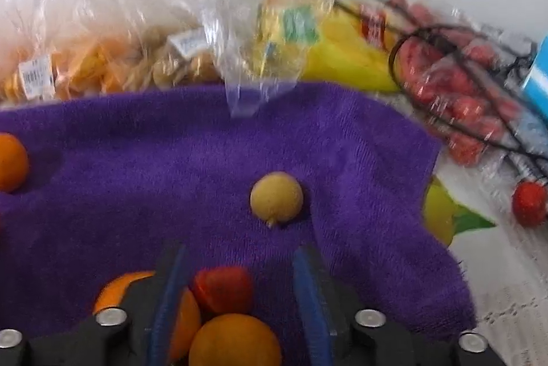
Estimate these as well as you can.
Input: How far should the jaws open to grab the small yellow fruit at pixel column 276, row 200 (m)? Answer in JSON.
Output: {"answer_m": 0.026}
Input: Using depth, how far is the small yellow fruit at pixel column 276, row 200 from the purple towel at pixel column 127, row 173 (m)? Answer in JSON.
Output: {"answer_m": 0.101}
